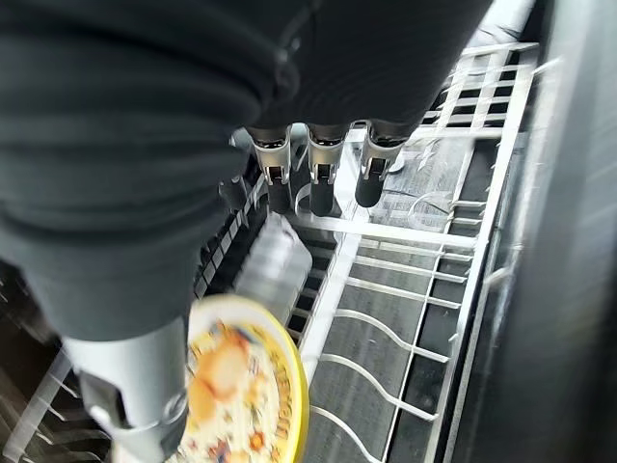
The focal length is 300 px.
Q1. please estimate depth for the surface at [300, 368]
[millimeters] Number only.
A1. 235

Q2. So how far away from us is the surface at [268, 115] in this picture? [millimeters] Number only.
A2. 80

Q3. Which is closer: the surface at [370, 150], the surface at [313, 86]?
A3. surface at [313, 86]

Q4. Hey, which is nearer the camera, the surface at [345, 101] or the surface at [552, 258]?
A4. surface at [345, 101]

